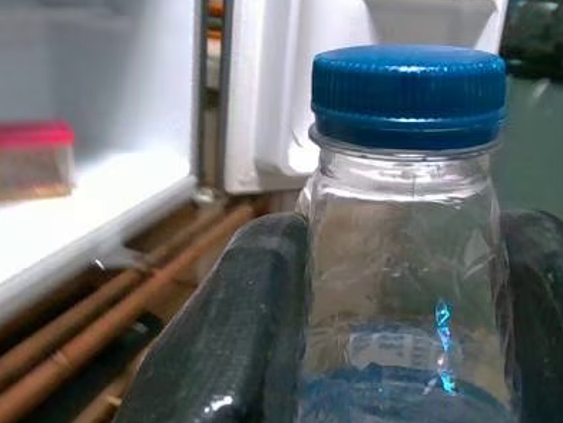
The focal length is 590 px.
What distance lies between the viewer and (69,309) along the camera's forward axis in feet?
1.535

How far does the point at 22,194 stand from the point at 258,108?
24.7 centimetres

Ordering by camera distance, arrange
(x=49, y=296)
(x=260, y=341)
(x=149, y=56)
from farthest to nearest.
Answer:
1. (x=149, y=56)
2. (x=49, y=296)
3. (x=260, y=341)

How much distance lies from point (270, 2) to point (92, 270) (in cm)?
30.8

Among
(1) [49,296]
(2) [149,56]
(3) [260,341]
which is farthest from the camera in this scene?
(2) [149,56]

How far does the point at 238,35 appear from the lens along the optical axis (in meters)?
0.607

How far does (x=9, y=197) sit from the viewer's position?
55.2 cm

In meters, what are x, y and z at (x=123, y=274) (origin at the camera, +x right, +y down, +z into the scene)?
(-0.128, 0.052, 0.504)

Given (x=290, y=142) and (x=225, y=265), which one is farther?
(x=290, y=142)

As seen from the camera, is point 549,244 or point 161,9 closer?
point 549,244

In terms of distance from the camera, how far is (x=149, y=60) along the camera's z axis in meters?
0.652

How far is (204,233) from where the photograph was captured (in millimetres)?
597

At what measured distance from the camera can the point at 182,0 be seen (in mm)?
620

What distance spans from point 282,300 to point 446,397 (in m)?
0.031

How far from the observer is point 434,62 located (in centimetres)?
7.5

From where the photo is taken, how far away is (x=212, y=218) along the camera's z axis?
2.065 feet

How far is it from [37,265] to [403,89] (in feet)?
1.445

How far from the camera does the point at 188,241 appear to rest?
1.894 ft

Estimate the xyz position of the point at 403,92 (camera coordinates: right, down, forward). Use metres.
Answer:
(0.016, -0.015, 0.073)

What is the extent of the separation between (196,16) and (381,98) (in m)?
0.596

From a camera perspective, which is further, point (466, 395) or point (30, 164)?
point (30, 164)

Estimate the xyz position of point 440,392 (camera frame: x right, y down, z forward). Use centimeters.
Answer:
(2.4, 2.7, 8.6)
